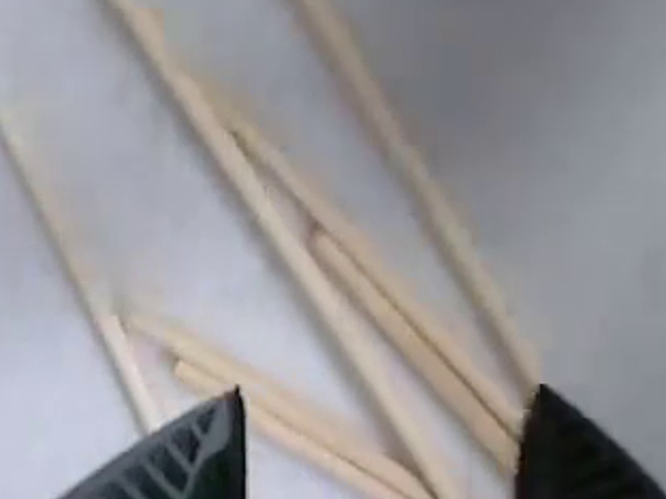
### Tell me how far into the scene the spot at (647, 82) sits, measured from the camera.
7.8 in from the camera.

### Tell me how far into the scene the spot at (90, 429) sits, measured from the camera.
8.7 in from the camera.

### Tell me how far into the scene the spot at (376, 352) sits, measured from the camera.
8.5 in from the camera.

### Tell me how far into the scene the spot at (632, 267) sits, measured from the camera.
8.4 in from the camera.

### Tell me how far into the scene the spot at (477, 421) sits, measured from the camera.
8.8 in from the camera.

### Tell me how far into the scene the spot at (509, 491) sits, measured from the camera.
9.1 in from the camera.

